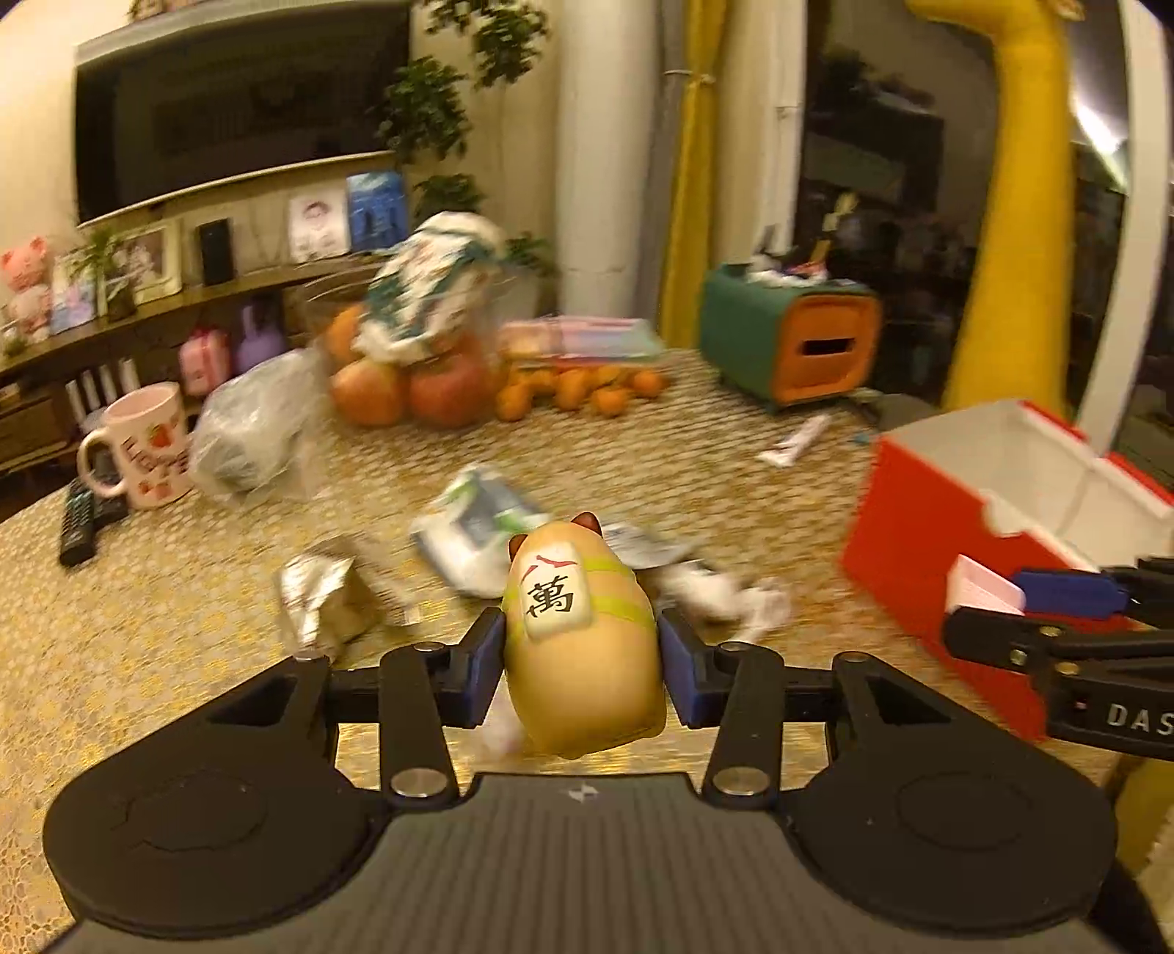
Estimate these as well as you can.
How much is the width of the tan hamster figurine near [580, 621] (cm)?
3.8cm
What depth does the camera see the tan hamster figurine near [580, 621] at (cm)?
12.6cm
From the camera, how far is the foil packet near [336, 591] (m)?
0.284m
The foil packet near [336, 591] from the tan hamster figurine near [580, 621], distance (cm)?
21.1cm
